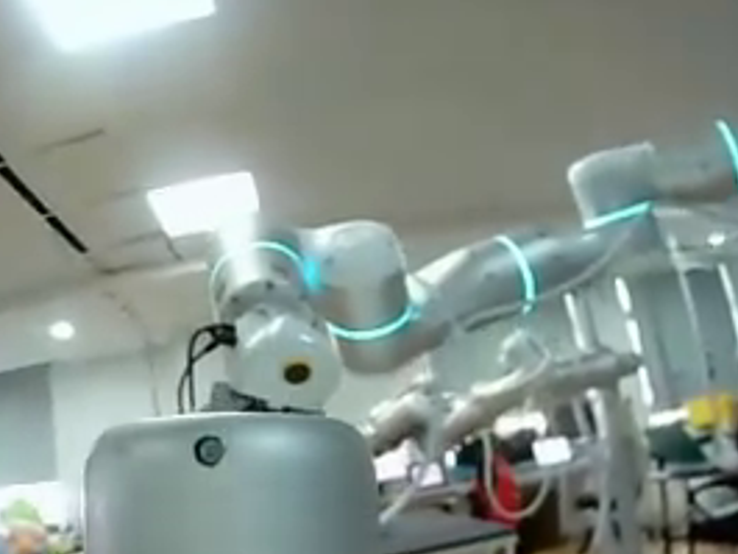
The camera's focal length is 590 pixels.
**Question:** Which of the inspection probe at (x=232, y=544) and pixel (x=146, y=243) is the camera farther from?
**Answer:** Pixel (x=146, y=243).

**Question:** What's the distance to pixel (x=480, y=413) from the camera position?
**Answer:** 1.65 metres.

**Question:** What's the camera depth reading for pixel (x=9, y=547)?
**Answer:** 1.65 metres.

